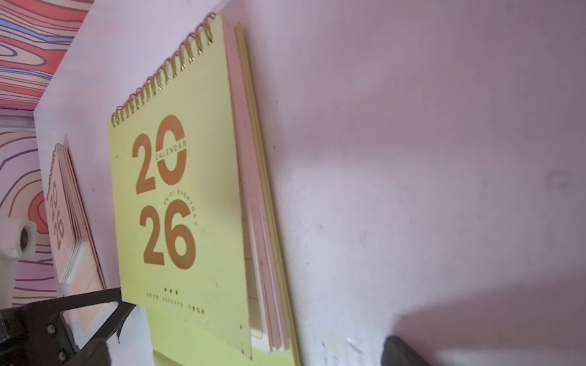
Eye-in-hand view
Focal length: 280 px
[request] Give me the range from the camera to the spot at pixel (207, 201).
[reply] The spot at pixel (207, 201) lies at roughly 135 millimeters from the camera.
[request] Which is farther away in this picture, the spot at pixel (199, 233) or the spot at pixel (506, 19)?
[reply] Of the two, the spot at pixel (199, 233) and the spot at pixel (506, 19), the farther is the spot at pixel (199, 233).
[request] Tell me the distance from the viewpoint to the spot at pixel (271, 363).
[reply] The spot at pixel (271, 363) lies at roughly 133 millimeters from the camera.
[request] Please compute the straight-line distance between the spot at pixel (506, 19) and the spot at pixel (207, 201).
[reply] In the real scene, the spot at pixel (506, 19) and the spot at pixel (207, 201) are separated by 119 millimeters, point to point.
